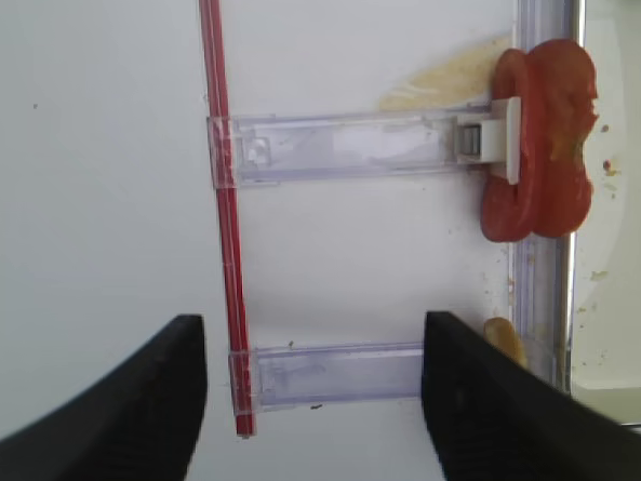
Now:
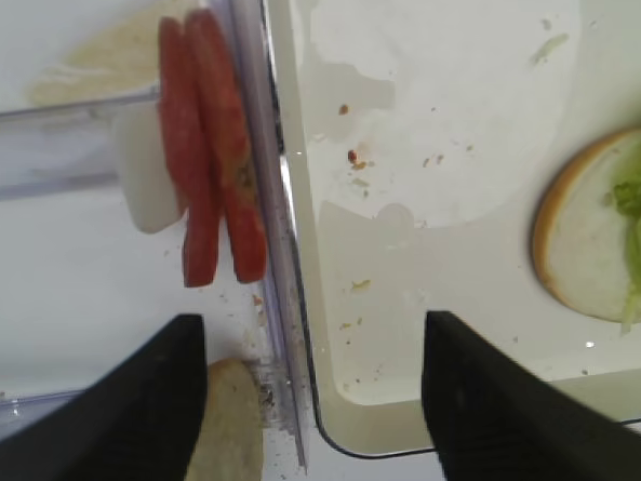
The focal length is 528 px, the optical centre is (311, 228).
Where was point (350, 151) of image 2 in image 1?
[606, 161]
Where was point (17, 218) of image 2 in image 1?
[346, 195]
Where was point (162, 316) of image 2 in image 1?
[433, 287]
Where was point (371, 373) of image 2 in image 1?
[597, 358]
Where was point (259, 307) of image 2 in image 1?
[511, 287]
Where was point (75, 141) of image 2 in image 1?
[403, 139]
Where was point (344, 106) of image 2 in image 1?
[605, 126]
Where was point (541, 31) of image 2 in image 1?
out of view
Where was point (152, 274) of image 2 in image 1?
[434, 249]
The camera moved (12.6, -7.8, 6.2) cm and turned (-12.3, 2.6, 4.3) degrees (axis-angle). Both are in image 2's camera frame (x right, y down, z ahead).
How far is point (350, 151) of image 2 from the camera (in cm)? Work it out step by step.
In image 1: (606, 161)
Lens distortion: small
With the camera's turn undone = (606, 161) rotated by (12.3, -2.6, -4.3) degrees = (580, 22)
Disparity in x = 580 - 350 = 230 px
Pixels from centre = 580 - 311 = 269 px
Depth = (focal length × move right - pixels from centre × move ahead) / disparity = (528 × 12.6 - 269 × 6.2) / 230 = (6652.8 - 1667.8) / 230 = 4985 / 230 = 21.7 cm
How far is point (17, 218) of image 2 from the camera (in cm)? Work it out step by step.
In image 1: (346, 195)
Lens distortion: small
With the camera's turn undone = (346, 195) rotated by (12.3, -2.6, -4.3) degrees = (316, 76)
Disparity in x = 316 - 17 = 299 px
Pixels from centre = 316 - 311 = 5 px
Depth = (focal length × move right - pixels from centre × move ahead) / disparity = (528 × 12.6 - 5 × 6.2) / 299 = (6652.8 - 31) / 299 = 6621.8 / 299 = 22.1 cm
